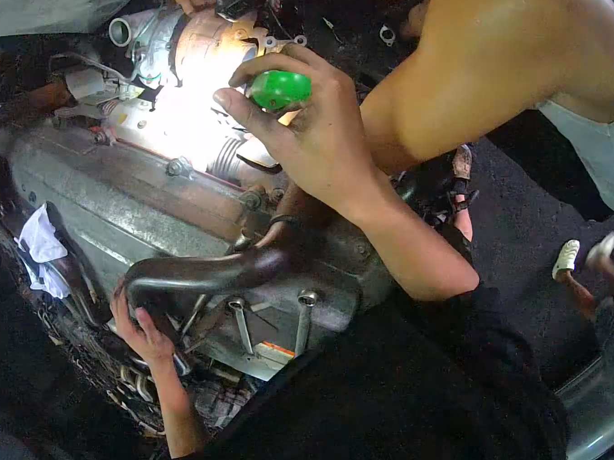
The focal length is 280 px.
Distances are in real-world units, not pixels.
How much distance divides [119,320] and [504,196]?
1.38m

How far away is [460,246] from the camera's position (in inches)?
25.35

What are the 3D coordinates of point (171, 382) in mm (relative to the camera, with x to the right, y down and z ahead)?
(-215, 247, 359)

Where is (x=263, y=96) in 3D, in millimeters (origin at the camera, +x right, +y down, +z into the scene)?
(-28, -90, 170)

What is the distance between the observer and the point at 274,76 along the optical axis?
140 mm

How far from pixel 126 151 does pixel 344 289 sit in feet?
1.42

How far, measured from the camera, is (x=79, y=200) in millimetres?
333

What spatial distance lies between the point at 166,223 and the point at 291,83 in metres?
0.29

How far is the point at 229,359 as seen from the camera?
0.48 metres

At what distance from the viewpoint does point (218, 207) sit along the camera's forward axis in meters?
0.40

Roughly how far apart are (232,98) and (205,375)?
1.22 meters

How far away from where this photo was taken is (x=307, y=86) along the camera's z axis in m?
0.14

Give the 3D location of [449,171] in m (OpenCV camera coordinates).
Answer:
(0.588, -0.243, 1.021)

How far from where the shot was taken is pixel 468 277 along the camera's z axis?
283 mm

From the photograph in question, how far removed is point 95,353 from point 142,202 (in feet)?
3.62

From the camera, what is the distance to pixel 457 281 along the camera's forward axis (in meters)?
0.28

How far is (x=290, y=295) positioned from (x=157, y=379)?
10.21 inches

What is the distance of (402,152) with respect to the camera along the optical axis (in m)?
0.24
